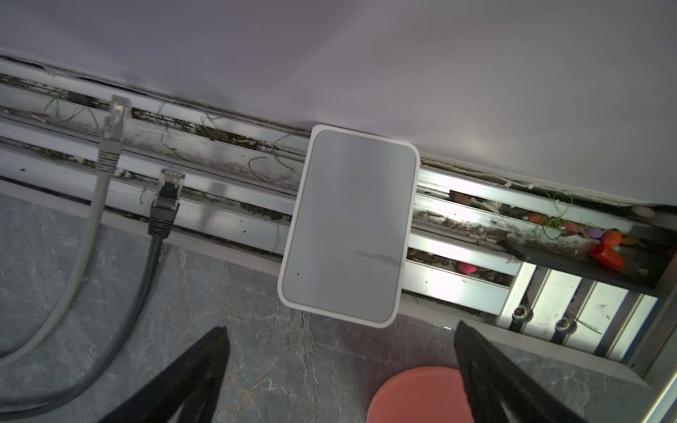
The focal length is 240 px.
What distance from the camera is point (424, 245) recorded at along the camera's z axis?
0.161m

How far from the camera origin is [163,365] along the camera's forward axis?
0.183 m

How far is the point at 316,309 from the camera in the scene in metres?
0.133

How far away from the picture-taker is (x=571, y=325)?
0.535 ft

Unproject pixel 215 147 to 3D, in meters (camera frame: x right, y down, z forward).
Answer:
(-0.101, -0.042, 0.190)

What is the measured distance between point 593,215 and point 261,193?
0.243 meters

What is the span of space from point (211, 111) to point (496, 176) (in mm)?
220

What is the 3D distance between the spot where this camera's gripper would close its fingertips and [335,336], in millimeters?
76

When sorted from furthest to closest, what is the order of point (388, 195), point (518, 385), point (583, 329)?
1. point (583, 329)
2. point (388, 195)
3. point (518, 385)

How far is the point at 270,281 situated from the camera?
158 millimetres

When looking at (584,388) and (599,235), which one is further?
(599,235)

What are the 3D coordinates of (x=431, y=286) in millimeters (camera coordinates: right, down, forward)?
(62, 54, 166)

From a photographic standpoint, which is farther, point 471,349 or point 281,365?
point 281,365

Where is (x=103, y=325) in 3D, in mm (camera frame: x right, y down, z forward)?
(-182, 88, 182)

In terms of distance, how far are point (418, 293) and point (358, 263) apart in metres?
0.063

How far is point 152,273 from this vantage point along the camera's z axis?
163 mm

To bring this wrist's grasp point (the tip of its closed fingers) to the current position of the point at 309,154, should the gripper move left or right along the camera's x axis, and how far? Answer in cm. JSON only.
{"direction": "left", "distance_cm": 1.9}

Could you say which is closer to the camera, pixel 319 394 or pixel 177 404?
pixel 177 404

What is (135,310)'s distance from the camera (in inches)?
6.75

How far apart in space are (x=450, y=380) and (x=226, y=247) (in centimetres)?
17.5

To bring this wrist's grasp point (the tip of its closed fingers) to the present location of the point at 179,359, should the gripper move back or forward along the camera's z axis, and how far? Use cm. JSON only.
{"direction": "back", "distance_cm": 1.9}

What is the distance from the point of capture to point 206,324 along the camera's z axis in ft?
0.559

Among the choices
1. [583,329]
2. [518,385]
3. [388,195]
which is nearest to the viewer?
[518,385]

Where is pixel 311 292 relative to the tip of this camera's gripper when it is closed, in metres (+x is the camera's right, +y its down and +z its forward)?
(-0.016, -0.003, 0.040)

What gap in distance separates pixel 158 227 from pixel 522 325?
0.250 m

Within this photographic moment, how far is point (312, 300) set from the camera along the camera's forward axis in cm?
13.3

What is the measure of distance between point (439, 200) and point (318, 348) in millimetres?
134
